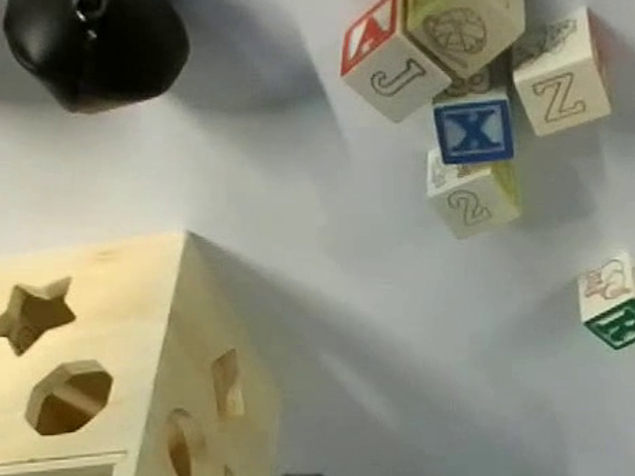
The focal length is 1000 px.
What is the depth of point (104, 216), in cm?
47.7
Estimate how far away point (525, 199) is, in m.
0.45
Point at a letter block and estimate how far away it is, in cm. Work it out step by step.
Position in the image: (393, 75)
Edge pixels: (359, 17), (432, 100)
Size in the image = √((432 - 359)² + (100 - 17)²) = 111 px
Physical size ≈ 4.2 cm
Depth = focal length · physical size / size in the image = 1000 · 4.2 / 111 = 37.8 cm
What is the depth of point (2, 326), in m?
0.48
